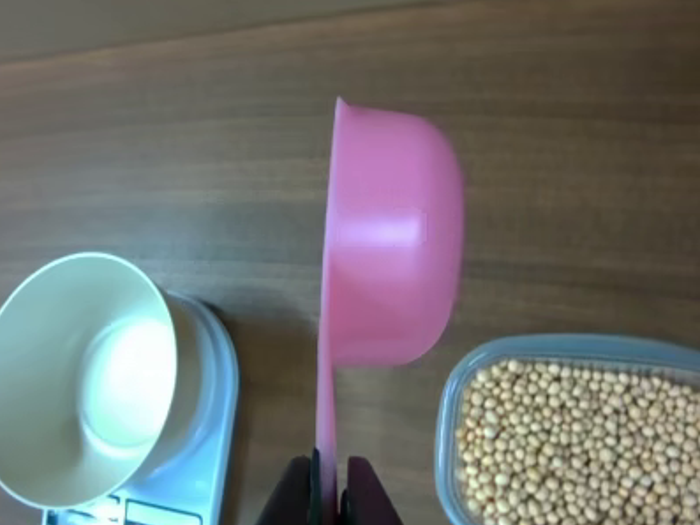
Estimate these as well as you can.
which one closer to camera, the spot at column 681, row 184 or the spot at column 311, row 180? That would be the spot at column 681, row 184.
Please compute the straight-line distance between the spot at column 681, row 184 and the spot at column 205, row 43. Measure in mm. I get 428 mm.
what is distance of the spot at column 353, row 39 to the camera
Measure in mm. About 500 mm from the camera.
What distance separates the spot at column 672, row 90 from the camera? Measure in mm. That's 405 mm.
Tell me how far into the scene the spot at column 46, row 465 sits, measured from the camera. Measure in mm. 390 mm from the camera.
the depth at the spot at column 251, row 13? Measure in mm. I'd estimate 523 mm.
